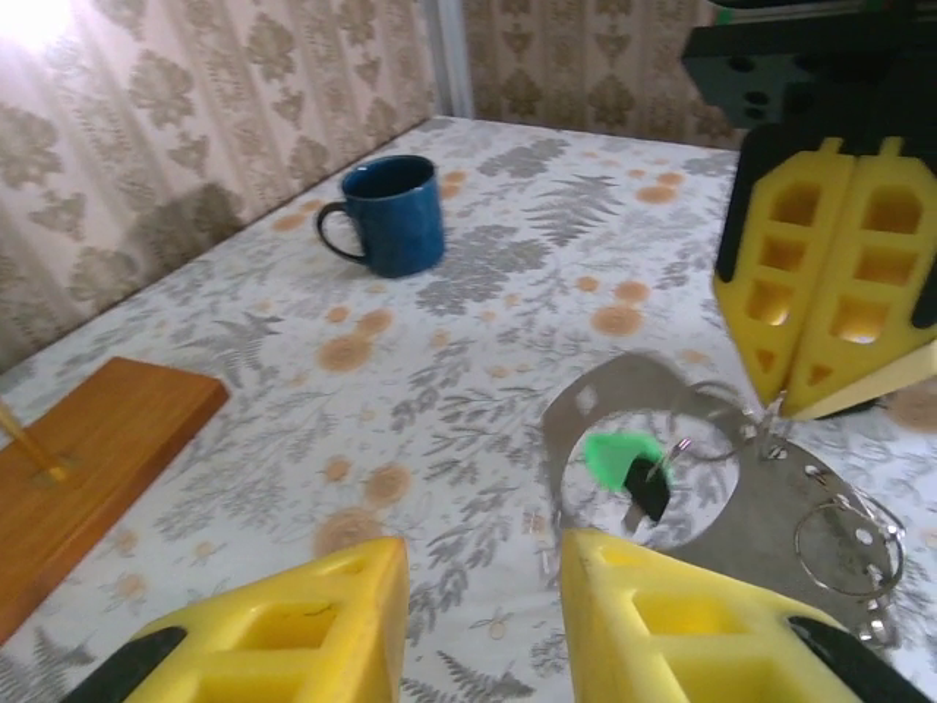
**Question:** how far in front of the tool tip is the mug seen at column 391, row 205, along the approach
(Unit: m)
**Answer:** 0.42 metres

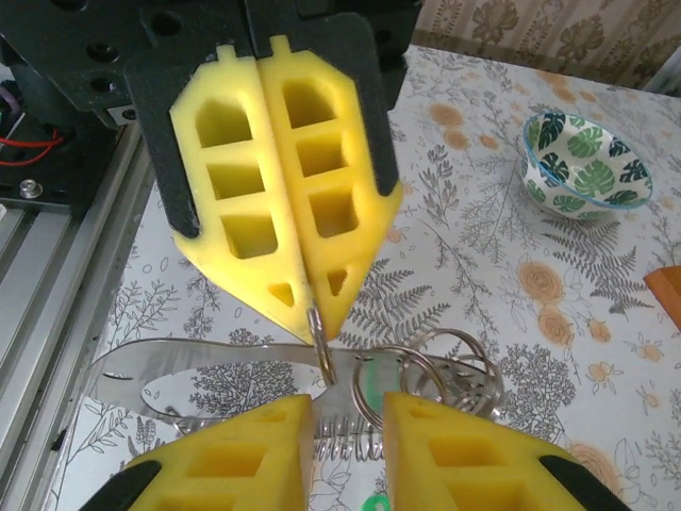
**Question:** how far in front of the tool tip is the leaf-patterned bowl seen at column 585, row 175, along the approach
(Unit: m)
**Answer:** 0.34 metres

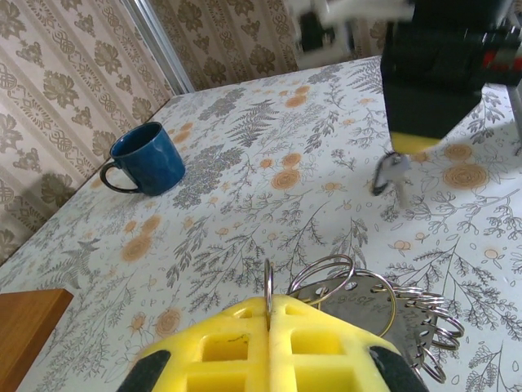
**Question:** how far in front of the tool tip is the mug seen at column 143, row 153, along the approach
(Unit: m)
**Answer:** 0.36 metres

